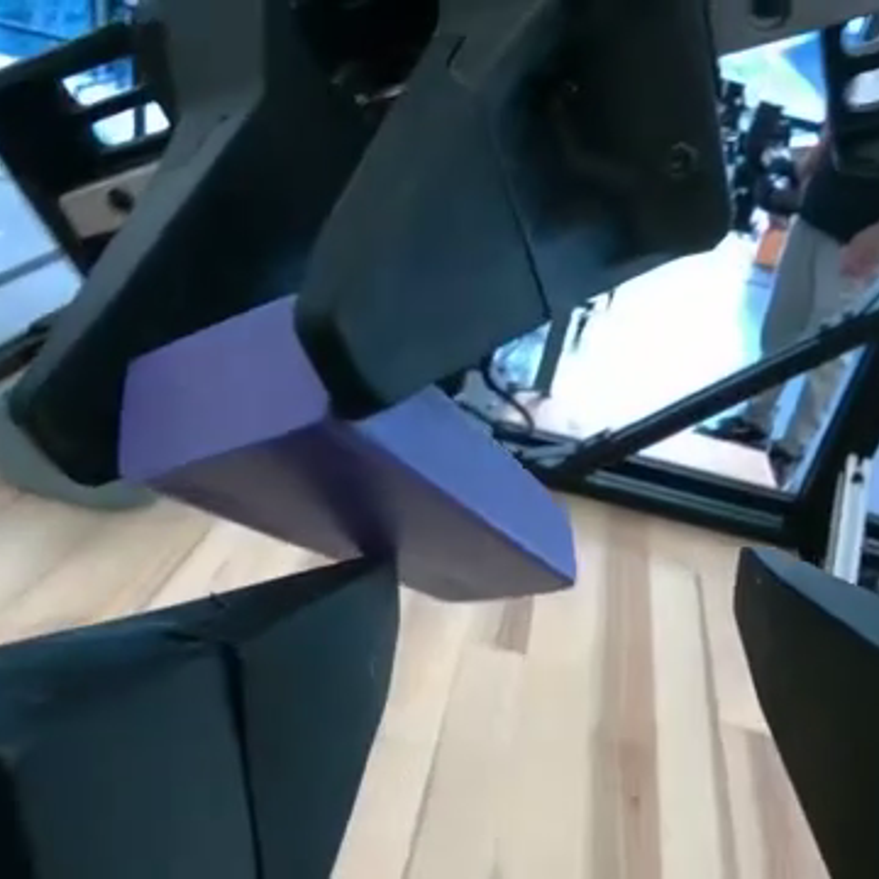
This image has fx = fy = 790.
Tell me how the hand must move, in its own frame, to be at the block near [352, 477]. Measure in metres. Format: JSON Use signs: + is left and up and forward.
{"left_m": 0.026, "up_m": 0.021, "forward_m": -0.012}
